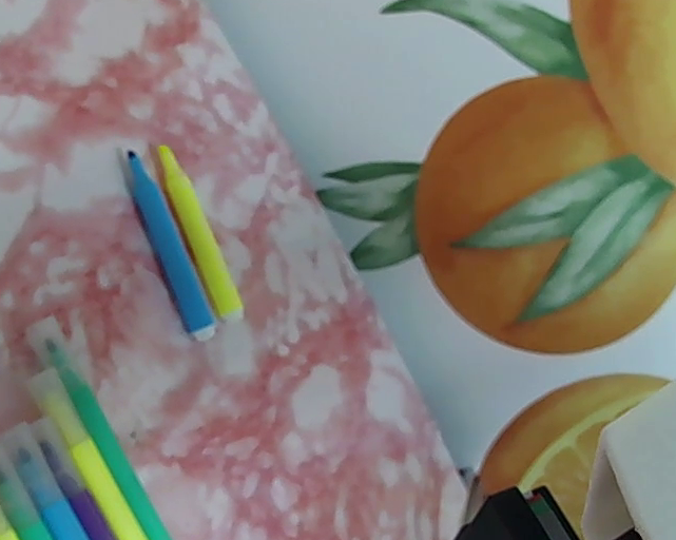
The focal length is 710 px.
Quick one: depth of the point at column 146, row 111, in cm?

46.1 cm

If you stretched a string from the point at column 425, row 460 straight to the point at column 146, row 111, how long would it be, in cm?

39.7 cm

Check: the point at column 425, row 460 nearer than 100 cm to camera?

yes

